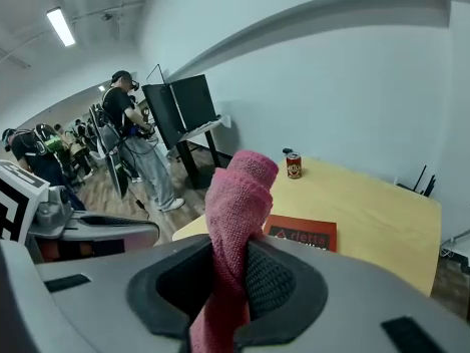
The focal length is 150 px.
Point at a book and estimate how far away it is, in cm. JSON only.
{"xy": [319, 234], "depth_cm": 29.3}
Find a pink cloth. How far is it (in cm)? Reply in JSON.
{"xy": [239, 201], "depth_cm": 9.5}
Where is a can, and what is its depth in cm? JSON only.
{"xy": [295, 168], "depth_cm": 50.6}
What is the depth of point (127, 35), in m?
2.731
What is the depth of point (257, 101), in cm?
140.9
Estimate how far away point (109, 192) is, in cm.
217.7
